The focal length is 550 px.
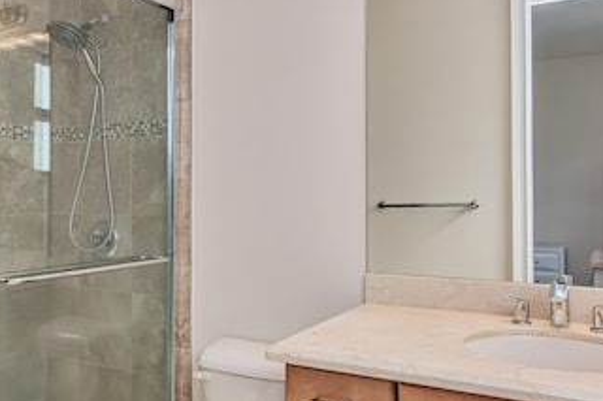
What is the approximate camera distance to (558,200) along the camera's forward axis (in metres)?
1.56

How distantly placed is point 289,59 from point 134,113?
2.05ft

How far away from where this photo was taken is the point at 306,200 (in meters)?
1.95

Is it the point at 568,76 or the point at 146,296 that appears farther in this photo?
the point at 146,296

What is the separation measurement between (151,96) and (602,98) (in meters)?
1.58

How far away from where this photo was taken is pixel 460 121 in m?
1.70

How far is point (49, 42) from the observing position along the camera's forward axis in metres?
1.89

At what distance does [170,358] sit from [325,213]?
0.89m

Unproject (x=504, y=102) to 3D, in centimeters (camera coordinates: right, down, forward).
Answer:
(62, -30, 163)

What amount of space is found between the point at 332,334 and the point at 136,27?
1407mm

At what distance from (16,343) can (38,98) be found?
791 mm

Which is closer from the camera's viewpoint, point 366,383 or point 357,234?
point 366,383

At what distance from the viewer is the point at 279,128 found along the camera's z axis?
6.54 feet

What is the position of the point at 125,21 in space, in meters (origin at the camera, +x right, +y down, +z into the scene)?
(-0.65, -0.67, 2.10)

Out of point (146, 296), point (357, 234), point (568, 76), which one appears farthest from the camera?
point (146, 296)

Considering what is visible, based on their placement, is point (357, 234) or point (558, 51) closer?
point (558, 51)

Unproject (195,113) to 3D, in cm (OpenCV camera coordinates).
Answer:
(-41, -34, 218)

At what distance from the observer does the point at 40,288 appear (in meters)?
1.90

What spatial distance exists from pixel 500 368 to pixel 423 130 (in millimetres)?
836

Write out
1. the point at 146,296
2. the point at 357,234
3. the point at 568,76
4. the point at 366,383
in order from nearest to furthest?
the point at 366,383 < the point at 568,76 < the point at 357,234 < the point at 146,296

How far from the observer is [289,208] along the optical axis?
1.98m

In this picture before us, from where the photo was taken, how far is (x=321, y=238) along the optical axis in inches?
75.7

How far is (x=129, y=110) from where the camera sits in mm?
2109
